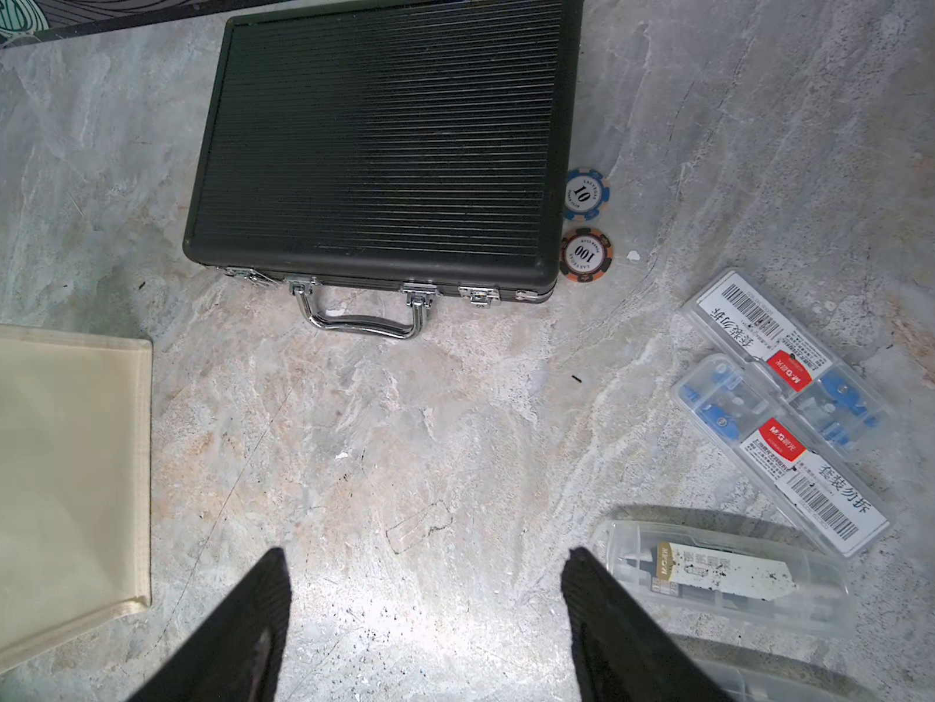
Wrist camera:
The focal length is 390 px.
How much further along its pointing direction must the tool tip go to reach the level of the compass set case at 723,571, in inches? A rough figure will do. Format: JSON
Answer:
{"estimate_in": 4}
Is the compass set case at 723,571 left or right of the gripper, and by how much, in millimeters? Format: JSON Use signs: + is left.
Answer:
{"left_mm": -199}
